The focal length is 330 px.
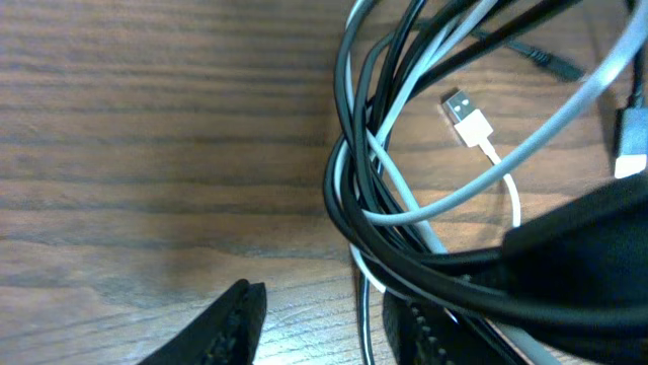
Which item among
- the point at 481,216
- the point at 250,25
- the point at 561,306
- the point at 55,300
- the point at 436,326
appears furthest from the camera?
the point at 481,216

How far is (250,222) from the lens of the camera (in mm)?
134

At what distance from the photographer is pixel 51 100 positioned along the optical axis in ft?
0.387

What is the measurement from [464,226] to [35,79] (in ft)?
0.611

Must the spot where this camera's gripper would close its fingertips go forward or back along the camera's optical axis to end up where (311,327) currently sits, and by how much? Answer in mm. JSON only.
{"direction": "forward", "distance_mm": 42}

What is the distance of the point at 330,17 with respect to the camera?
5.85 inches

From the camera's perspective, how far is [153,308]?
12.2 centimetres

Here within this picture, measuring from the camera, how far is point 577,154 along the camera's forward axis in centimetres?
18.2

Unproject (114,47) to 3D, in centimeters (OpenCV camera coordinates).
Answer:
(-8.1, -5.2, 12.4)

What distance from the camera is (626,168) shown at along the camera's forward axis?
0.190 m

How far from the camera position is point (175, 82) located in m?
0.129

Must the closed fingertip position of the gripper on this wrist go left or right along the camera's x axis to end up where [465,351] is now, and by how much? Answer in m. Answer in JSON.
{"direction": "right", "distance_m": 0.026}

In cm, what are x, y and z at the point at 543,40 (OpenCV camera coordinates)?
(12.1, -7.9, 18.1)

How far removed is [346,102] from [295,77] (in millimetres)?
28

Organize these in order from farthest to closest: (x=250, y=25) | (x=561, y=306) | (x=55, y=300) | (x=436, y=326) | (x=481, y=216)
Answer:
(x=481, y=216), (x=250, y=25), (x=55, y=300), (x=436, y=326), (x=561, y=306)

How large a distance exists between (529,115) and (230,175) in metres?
0.157

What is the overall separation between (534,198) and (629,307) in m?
0.150

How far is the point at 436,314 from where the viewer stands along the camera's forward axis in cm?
7.2

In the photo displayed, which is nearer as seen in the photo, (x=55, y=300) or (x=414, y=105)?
(x=55, y=300)

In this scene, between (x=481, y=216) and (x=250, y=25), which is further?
(x=481, y=216)

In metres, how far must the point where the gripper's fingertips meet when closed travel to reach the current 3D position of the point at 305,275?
0.044

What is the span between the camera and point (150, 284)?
0.122m

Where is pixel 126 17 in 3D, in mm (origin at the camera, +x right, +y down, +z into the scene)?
(-78, -64, 126)

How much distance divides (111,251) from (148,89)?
63mm

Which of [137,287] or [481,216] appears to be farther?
[481,216]

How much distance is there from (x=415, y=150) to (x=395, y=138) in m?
0.012

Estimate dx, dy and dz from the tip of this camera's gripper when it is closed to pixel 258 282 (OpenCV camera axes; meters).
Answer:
(-0.026, 0.006, 0.037)
